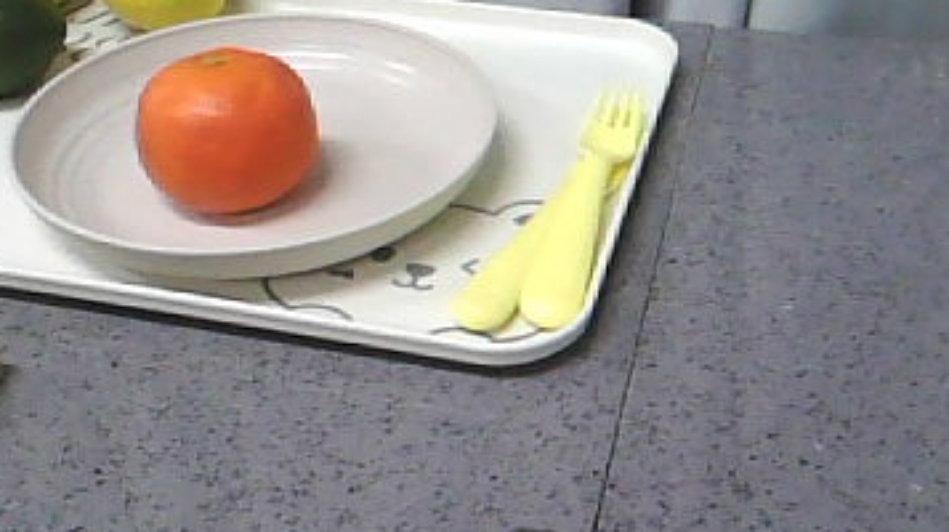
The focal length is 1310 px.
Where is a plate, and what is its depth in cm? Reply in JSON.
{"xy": [405, 110], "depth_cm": 58.9}
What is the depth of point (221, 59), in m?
0.509
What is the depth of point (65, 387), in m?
0.449
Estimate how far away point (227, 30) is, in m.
0.616
